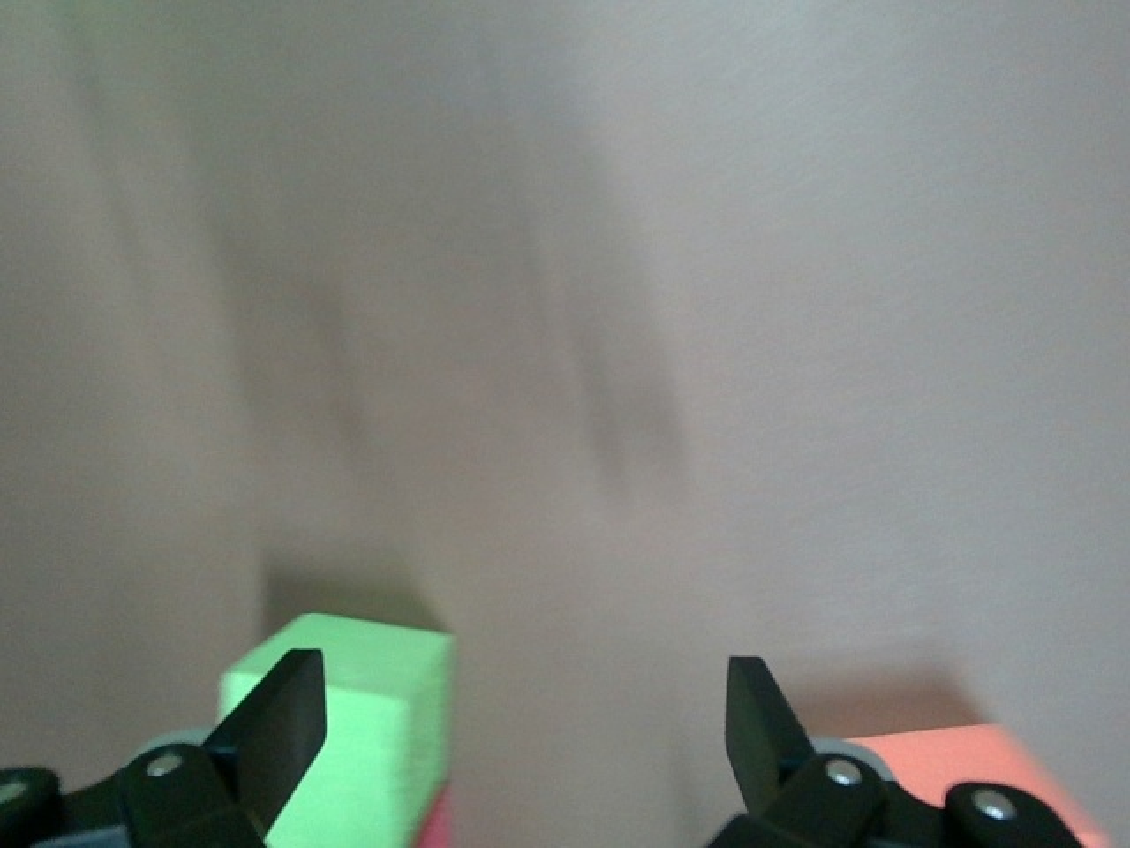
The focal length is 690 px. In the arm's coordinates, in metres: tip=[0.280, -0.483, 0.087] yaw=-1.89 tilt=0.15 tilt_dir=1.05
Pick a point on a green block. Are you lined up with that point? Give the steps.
Green block: pixel (378, 772)
Where the gripper would land: (581, 581)
Offset right in the picture ≈ -0.058 m
Offset up in the picture ≈ -0.048 m
Picture right, in the arm's axes = (cos(yaw), sin(yaw)) = (cos(-1.89), sin(-1.89)) = (-0.314, -0.949)
Picture up, in the arm's axes = (-sin(yaw), cos(yaw)) = (0.949, -0.314)
Move = offset right × picture right + offset up × picture up = -0.058 × (-0.314, -0.949) + (-0.048) × (0.949, -0.314) = (-0.027, 0.070) m
Goal = tip + move = (0.280, -0.483) + (-0.027, 0.070) = (0.253, -0.413) m
Length of the move = √((-0.027)² + 0.070²) = 0.075 m
Lined up (within 0.02 m)? 0.075 ≥ 0.02, so no
